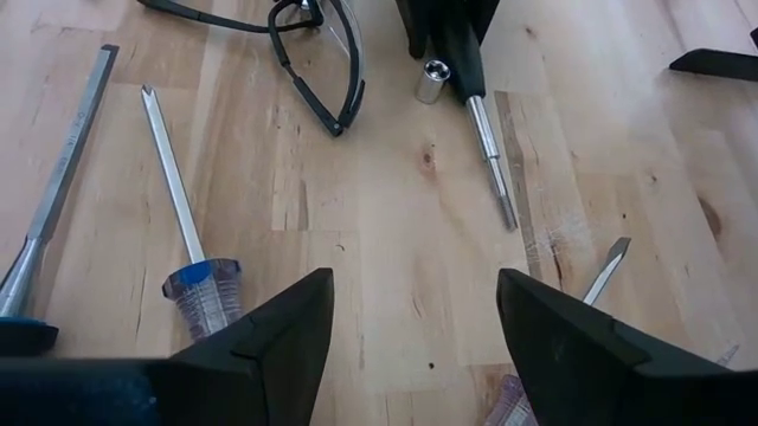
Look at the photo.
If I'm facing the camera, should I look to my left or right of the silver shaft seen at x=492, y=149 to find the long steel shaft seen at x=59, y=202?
right

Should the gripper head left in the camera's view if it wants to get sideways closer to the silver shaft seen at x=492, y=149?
no

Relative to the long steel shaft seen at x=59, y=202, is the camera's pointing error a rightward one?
yes

